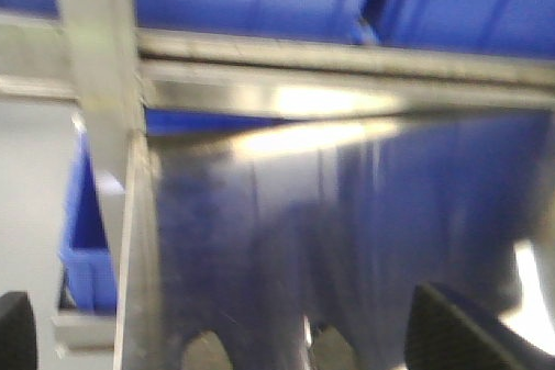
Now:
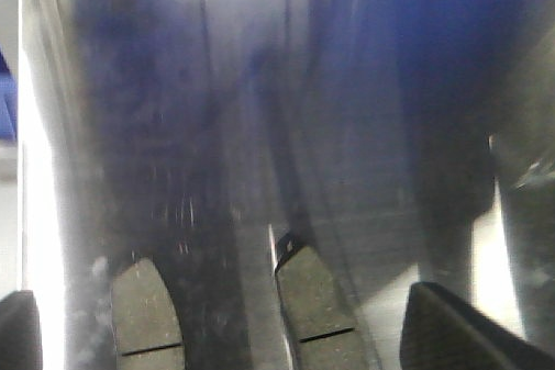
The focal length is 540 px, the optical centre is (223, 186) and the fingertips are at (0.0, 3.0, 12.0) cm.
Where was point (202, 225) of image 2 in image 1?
[253, 313]
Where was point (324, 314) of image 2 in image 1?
out of view
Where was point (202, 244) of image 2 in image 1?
[253, 326]
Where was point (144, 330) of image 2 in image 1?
out of view
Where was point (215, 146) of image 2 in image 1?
[263, 263]
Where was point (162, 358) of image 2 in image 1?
out of view
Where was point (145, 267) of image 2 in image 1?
[211, 337]
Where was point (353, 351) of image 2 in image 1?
out of view
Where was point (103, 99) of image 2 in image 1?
[182, 232]
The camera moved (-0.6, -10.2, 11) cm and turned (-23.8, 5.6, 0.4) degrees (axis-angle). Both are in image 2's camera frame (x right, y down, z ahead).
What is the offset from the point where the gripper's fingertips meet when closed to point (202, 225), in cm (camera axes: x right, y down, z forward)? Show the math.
Same point in image 1: (253, 313)
Lens distortion: small
With the camera's turn undone = (253, 313) rotated by (23.8, -5.6, -0.4) degrees = (199, 85)
Shift in y = 85 - 225 = -140 px
Pixels from centre = 85 - 186 = -101 px
Depth = (focal length · move down - pixels from centre · move ahead) / shift = (540 · (-10.2) - (-101) · 11) / (-140) = (-5508 - (-1111)) / (-140) = -4397 / (-140) = 31.4 cm
Right of the camera = (x - centre x) · depth / focal length = (202 - 223) · 31.4 / 540 = -1.2 cm
Down from the camera = (y - centre y) · depth / focal length = (225 - 186) · 31.4 / 540 = 2.3 cm
From the fingertips = (right, down, depth) - fingertips = (-1.2, 2.3, 31.4) - (0.0, 3.0, 12.0) = (-1.2, -0.7, 19.4) cm
Would the fingertips close on that exact spot? no
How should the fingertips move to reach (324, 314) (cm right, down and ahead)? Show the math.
Same point in image 1: out of view, so can't triangulate
Depth by eye ≈ 28.9 cm
Right of the camera = (x - centre x) · depth / focal length = (324 - 223) · 28.9 / 540 = 5.4 cm
Down from the camera = (y - centre y) · depth / focal length = (314 - 186) · 28.9 / 540 = 6.9 cm
From the fingertips = (right, down, depth) - fingertips = (5.4, 6.9, 28.9) - (0.0, 3.0, 12.0) = (5.4, 3.9, 16.9) cm
Would the fingertips close on that exact spot? no
